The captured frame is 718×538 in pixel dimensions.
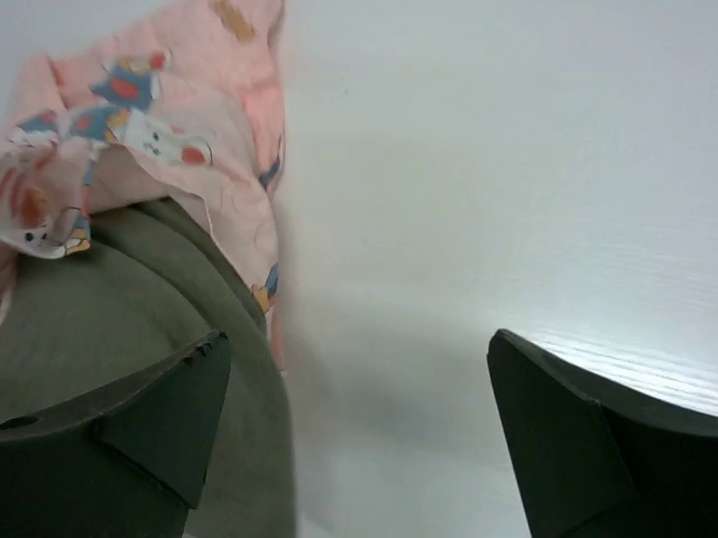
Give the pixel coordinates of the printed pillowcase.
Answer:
[147,101]

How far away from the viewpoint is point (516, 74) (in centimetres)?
33.0

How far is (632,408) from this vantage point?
8.0 cm

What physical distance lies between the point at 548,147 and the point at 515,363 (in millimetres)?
239

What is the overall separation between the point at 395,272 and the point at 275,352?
105mm

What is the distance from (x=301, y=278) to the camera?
0.344m

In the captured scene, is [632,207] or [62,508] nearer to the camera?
[62,508]

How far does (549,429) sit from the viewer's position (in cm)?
10.2

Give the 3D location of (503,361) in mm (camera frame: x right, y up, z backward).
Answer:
(42, -27, -135)

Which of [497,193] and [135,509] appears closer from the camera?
[135,509]

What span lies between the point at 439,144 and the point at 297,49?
0.160 m

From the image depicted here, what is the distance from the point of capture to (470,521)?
11.06 inches

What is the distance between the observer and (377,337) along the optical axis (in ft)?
1.047

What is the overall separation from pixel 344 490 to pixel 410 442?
0.057 meters

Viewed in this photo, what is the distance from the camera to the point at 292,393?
0.328 metres

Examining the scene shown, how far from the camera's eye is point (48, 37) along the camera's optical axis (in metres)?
0.470

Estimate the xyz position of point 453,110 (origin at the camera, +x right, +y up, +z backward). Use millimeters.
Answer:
(69, 124, -337)

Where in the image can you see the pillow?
[91,315]

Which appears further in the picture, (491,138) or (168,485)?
(491,138)
